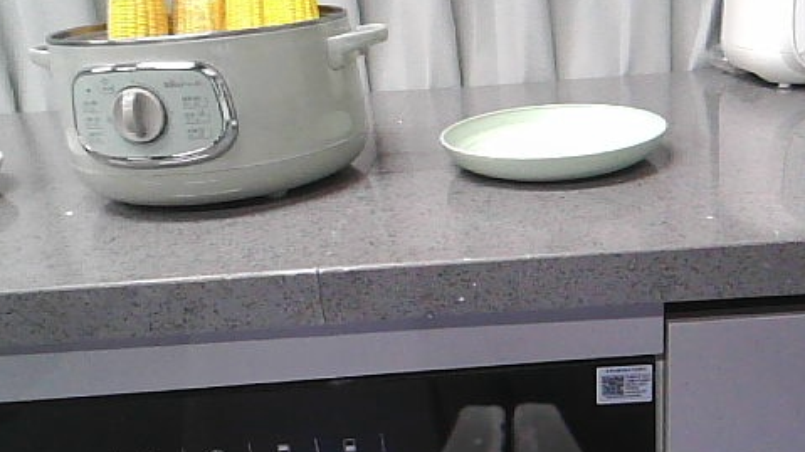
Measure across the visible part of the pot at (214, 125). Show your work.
True size: about 12.3 cm
Edges: (207, 34), (221, 200)
Size in pixels = sqrt((221 - 207)^2 + (200 - 34)^2) = 167 px
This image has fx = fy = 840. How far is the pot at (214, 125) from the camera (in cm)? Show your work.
Depth = focal length * true size / size in pixels = 840 * 12.3 / 167 = 61.9 cm
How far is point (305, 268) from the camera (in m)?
0.54
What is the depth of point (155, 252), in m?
0.59
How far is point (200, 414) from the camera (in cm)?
59.4
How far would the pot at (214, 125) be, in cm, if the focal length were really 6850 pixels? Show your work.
Depth = focal length * true size / size in pixels = 6850 * 12.3 / 167 = 504.5 cm
